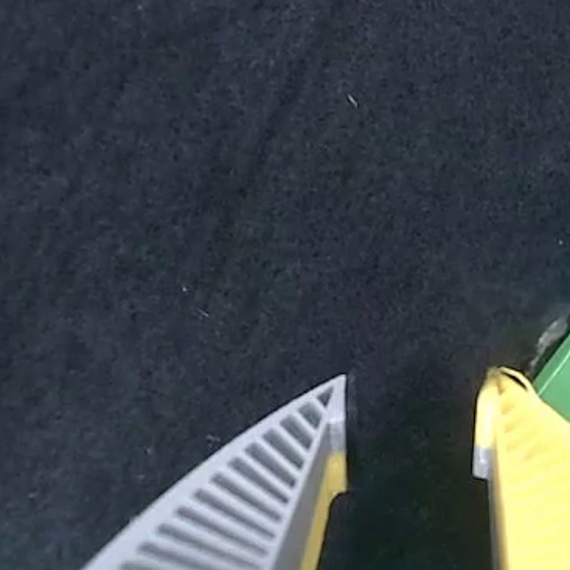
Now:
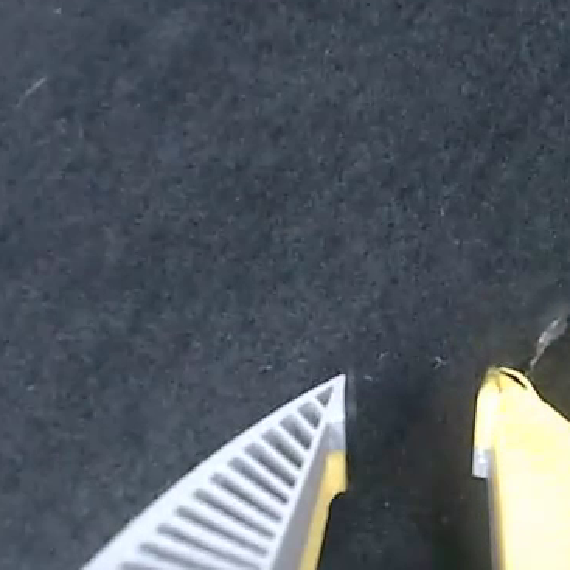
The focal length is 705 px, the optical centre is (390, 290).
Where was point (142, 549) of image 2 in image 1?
on the gripper
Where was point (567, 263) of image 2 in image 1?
[334, 299]
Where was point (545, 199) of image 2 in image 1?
[298, 241]
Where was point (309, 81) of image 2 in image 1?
[26, 190]
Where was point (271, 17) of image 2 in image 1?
out of view
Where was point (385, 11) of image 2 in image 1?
[90, 98]
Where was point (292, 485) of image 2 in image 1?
on the gripper
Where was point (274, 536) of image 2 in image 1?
on the gripper
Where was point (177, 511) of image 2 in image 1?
on the gripper
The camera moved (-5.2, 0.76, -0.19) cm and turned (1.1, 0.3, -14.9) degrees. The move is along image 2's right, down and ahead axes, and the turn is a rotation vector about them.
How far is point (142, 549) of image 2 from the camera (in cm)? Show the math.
Same point in image 1: it moves with the camera, so can't triangulate
Estimated depth ≈ 8.8 cm
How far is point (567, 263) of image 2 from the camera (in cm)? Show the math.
Same point in image 1: (334, 299)
Lens distortion: small
Without the rotation = (334, 299) rotated by (-1.1, -0.3, 14.9) degrees = (328, 297)
Shift in x = 328 − 567 = -239 px
Pixels from centre = 328 − 390 = -62 px
Depth = (focal length × move right − pixels from centre × move ahead) / shift = (705 × (-5.2) − (-62) × (-0.19)) / (-239) = (-3666 − 11.78) / (-239) = -3677.78 / (-239) = 15.4 cm
